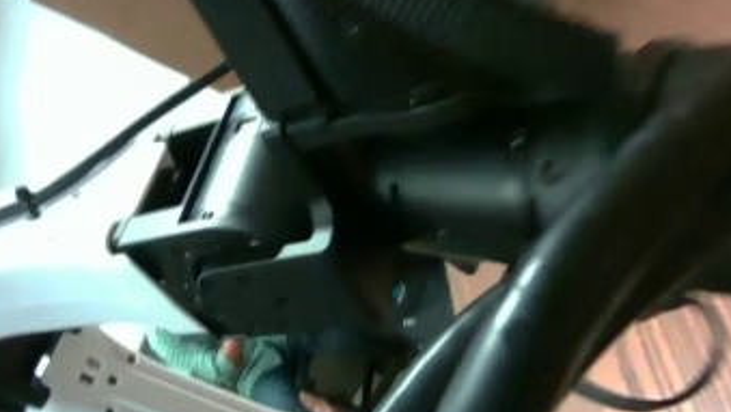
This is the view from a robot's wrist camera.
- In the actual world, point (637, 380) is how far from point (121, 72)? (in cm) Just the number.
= 231
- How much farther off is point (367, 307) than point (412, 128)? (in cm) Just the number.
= 3
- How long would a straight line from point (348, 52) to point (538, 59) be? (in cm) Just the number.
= 4
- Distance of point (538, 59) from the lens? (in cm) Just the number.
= 15
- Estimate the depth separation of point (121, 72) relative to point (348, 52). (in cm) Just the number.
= 230
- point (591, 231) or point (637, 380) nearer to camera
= point (591, 231)
